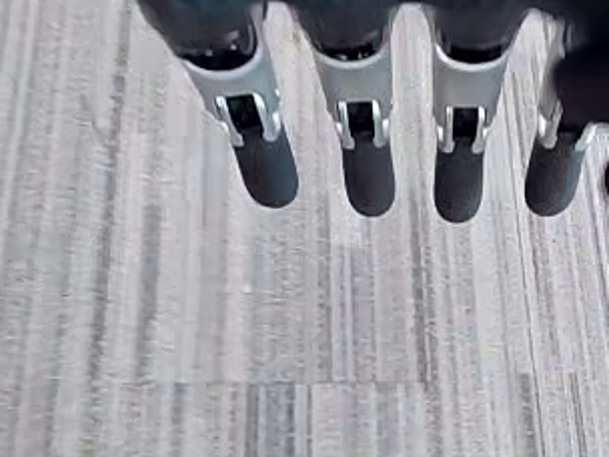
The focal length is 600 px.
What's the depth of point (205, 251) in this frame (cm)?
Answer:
65.2
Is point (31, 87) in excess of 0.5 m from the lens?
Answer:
Yes
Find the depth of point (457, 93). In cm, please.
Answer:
13.6
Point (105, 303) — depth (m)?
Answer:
0.610
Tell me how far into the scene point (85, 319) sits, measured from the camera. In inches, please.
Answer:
23.6
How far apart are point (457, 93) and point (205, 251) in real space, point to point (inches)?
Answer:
21.0
